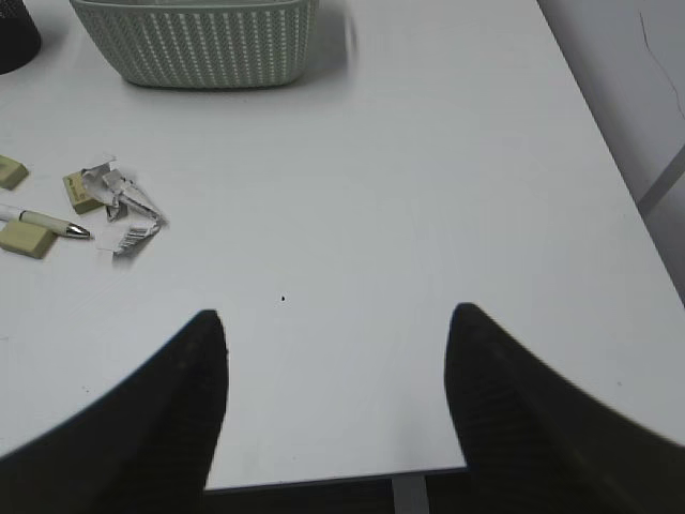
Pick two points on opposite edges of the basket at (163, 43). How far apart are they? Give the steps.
Physical size: about 17.6 cm
Opposite edges: (96, 44), (308, 44)
Size in the image = 308 - 96 = 212 px
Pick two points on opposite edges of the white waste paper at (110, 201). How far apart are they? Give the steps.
Physical size: about 6.5 cm
Opposite edges: (88, 168), (138, 243)
Size in the image = sqrt((138 - 88)^2 + (243 - 168)^2) = 90 px
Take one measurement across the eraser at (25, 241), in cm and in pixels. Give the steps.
Physical size: about 2.4 cm
Opposite edges: (22, 254), (31, 223)
Size in the image = sqrt((31 - 22)^2 + (254 - 223)^2) = 32 px
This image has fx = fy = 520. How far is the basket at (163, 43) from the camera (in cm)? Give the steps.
Distance = focal length * physical size / size in the image = 520 * 17.6 / 212 = 43.2 cm
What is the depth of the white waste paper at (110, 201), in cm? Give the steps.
Distance = focal length * physical size / size in the image = 520 * 6.5 / 90 = 37.6 cm
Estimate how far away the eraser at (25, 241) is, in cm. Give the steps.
Distance = focal length * physical size / size in the image = 520 * 2.4 / 32 = 39.0 cm
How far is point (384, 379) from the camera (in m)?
0.335
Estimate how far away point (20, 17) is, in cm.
48.4
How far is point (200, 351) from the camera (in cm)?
9.8
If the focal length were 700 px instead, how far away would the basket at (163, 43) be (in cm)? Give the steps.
Distance = focal length * physical size / size in the image = 700 * 17.6 / 212 = 58.1 cm
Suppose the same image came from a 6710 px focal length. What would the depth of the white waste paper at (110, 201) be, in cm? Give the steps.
Distance = focal length * physical size / size in the image = 6710 * 6.5 / 90 = 484.6 cm
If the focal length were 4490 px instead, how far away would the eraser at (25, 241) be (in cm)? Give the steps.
Distance = focal length * physical size / size in the image = 4490 * 2.4 / 32 = 336.8 cm
